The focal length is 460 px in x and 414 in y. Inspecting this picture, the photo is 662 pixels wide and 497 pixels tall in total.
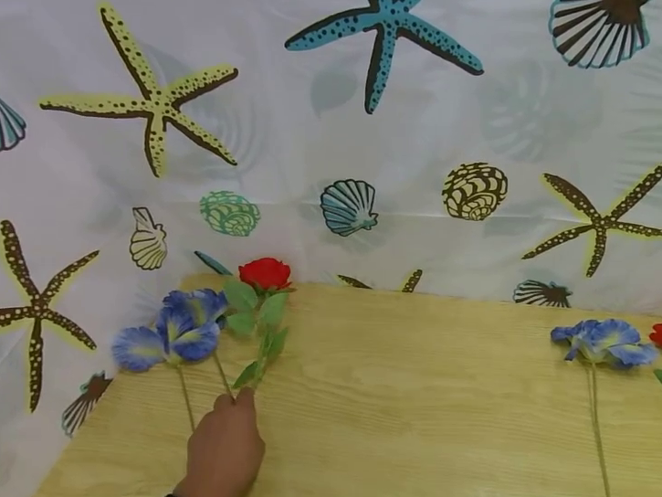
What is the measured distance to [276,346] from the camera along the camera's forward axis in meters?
0.65

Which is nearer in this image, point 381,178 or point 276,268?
point 381,178

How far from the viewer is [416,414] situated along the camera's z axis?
568mm

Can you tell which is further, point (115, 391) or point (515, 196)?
point (115, 391)

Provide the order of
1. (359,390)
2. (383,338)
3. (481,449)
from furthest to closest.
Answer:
1. (383,338)
2. (359,390)
3. (481,449)

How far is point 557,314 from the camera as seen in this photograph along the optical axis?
0.68m

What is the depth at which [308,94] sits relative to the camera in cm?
53.4

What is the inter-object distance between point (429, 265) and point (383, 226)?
106 mm

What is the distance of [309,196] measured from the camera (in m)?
0.65

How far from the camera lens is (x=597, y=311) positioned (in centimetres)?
66.4

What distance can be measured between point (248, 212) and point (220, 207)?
4.0cm

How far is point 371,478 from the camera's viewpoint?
51.5 centimetres

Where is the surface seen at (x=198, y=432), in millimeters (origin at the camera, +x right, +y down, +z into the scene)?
(-135, 212, 496)

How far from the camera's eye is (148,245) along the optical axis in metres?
0.70

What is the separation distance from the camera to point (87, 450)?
0.59 m

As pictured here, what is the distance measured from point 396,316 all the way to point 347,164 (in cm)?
27.9

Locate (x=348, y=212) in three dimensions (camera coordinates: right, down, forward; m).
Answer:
(0.026, -0.056, 0.643)

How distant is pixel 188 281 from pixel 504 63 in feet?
2.02

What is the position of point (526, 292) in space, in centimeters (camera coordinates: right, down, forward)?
(30.4, 7.6, 67.8)

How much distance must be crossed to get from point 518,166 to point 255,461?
1.549 feet

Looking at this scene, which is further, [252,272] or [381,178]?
[252,272]

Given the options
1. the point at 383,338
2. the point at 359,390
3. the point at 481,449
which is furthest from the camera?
the point at 383,338

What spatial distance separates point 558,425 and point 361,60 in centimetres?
53.1
